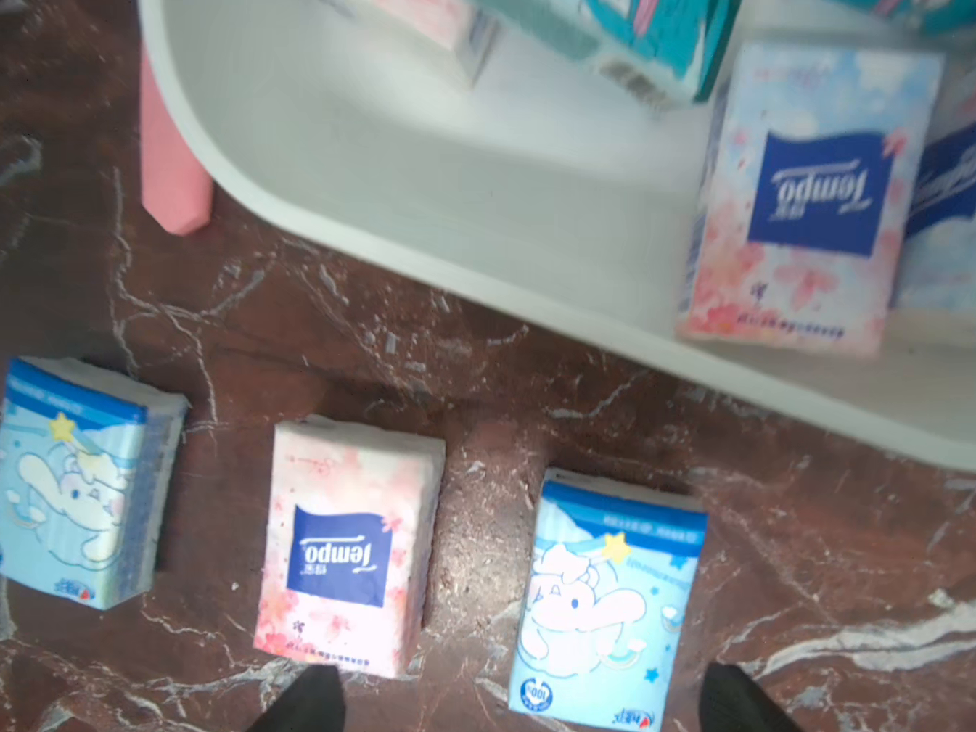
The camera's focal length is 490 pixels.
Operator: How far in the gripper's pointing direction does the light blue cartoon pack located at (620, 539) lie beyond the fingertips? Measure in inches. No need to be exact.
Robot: The gripper's remaining advance to be level with the light blue cartoon pack located at (620, 539) is 2 in.
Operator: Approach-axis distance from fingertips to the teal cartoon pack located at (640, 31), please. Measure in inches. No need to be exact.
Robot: Along where the gripper points, the separation between its tips and the teal cartoon pack located at (640, 31) is 4 in.
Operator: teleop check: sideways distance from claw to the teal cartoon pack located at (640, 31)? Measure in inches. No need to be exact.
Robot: To line the gripper up with the teal cartoon pack located at (640, 31), it needs to move 1 in right.
